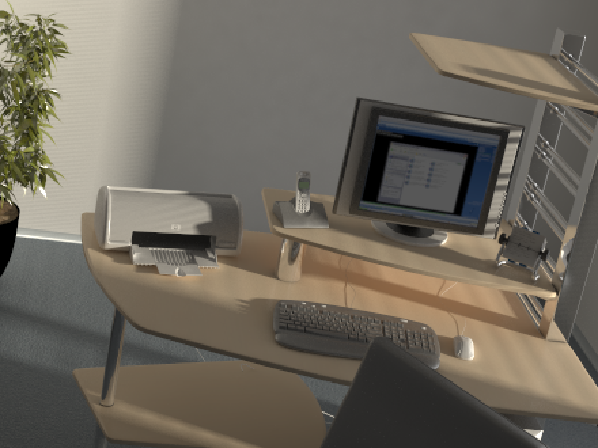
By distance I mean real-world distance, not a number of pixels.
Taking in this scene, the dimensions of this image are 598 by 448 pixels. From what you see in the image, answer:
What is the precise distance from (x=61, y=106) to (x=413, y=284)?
6.49 ft

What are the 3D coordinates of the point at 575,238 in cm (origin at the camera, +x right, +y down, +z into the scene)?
(81, 4, 351)

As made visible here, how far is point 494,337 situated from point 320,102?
1910mm

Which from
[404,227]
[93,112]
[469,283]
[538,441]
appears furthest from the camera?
[93,112]

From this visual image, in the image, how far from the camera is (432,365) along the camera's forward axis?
333 centimetres

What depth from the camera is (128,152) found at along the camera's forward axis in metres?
5.21

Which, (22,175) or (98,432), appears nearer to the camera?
(98,432)

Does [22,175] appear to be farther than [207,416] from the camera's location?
Yes

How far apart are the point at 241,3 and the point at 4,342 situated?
168cm

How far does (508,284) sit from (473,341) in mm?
199

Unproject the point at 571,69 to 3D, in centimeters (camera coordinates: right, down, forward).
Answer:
(87, -49, 379)

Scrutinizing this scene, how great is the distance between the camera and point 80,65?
5.02 m

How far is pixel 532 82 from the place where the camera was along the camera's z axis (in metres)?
3.45

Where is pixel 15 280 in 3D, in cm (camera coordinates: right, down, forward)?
(-114, 22, 491)

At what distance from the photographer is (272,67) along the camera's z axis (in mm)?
5131

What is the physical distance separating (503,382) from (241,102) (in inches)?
87.3

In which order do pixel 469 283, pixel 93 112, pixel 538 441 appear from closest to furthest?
pixel 538 441 < pixel 469 283 < pixel 93 112

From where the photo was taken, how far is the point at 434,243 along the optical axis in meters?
3.71

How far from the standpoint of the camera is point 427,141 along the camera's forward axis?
3598 mm

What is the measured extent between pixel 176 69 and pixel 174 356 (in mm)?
1247

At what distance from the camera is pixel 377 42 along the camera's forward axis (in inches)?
203

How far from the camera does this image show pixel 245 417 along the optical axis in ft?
12.4
